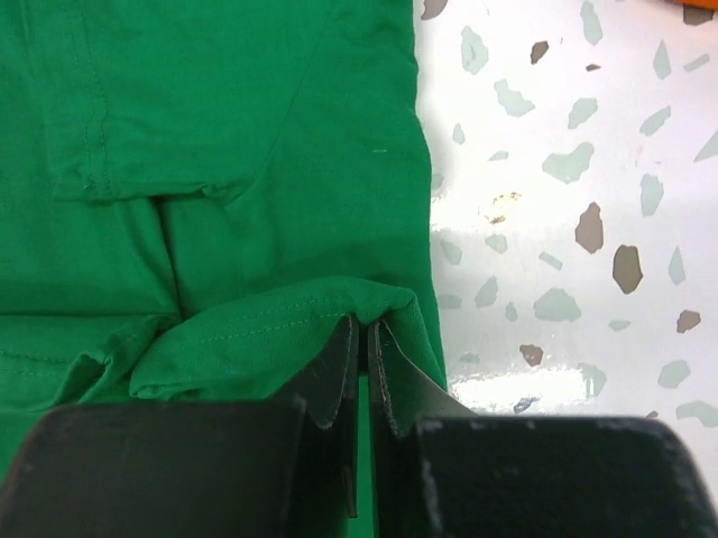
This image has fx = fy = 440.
[INFO] viewer distance to pixel (20, 188): 19.1 cm
[INFO] measured depth of pixel (199, 450): 3.2 cm
[INFO] point-to-point distance pixel (548, 253)–pixel (199, 450): 18.2 cm
[INFO] estimated depth of pixel (416, 46): 18.7 cm
